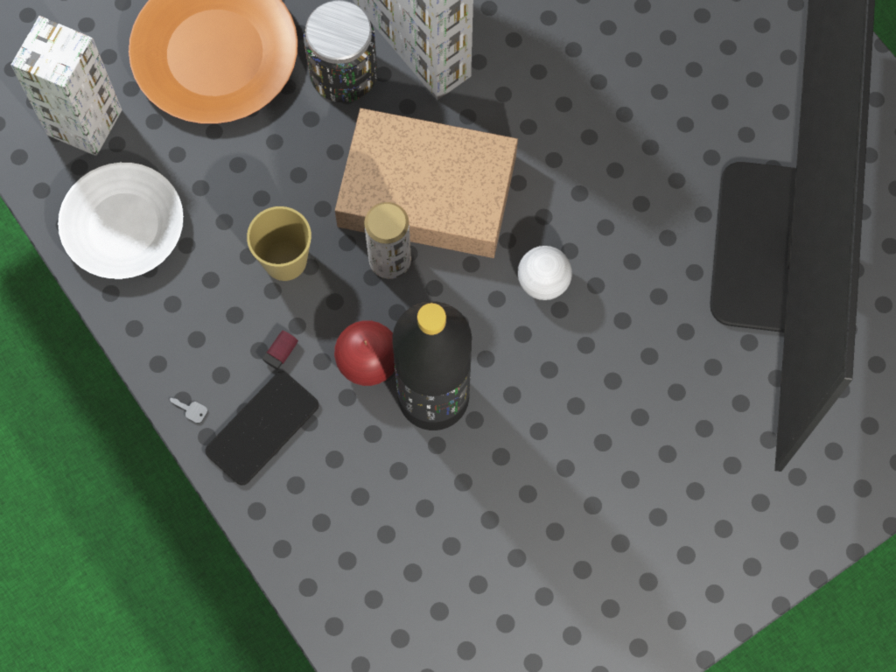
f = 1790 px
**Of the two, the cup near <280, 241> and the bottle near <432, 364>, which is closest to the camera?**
The bottle

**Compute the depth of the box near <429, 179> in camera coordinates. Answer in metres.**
2.22 metres

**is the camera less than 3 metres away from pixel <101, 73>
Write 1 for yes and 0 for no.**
1

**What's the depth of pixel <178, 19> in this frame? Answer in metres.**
2.35 metres

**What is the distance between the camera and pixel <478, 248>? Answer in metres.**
2.23 metres

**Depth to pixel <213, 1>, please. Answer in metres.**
2.35 metres

